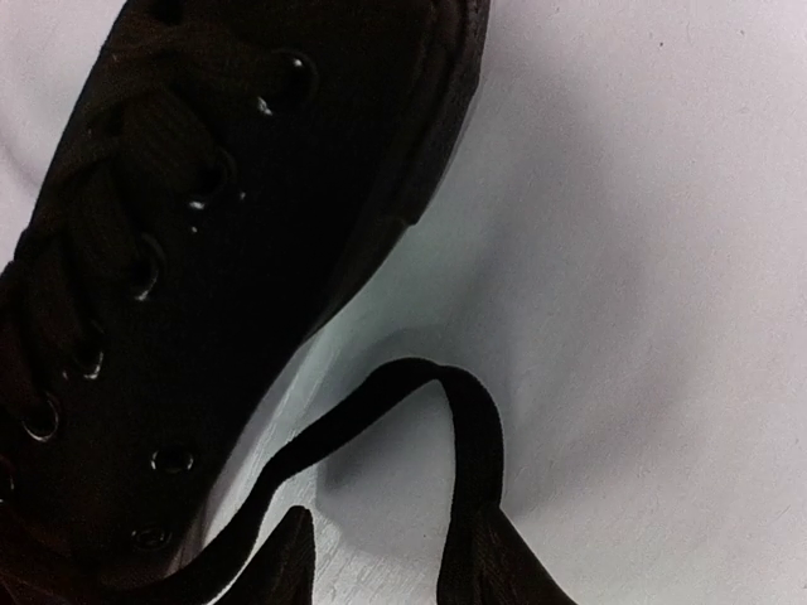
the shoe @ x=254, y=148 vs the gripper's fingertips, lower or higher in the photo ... Higher
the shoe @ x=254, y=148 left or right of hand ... Left
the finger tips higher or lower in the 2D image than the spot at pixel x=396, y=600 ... Higher
